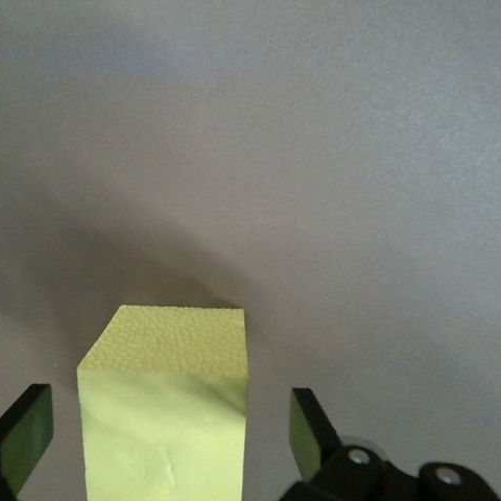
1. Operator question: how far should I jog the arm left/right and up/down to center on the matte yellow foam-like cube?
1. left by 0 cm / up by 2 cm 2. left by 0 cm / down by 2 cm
1
